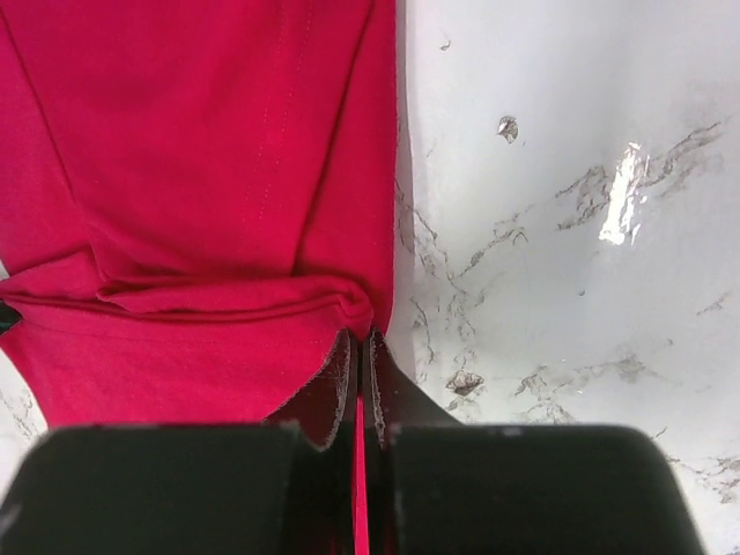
Query: Relative to where the hand is now, is the red cloth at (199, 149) left or right? Format: JSON
Result: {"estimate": "left"}
Query: Tool tip moves 3 centimetres along its heading. Still short of the red cloth afterwards? Format: JSON
Result: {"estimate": true}
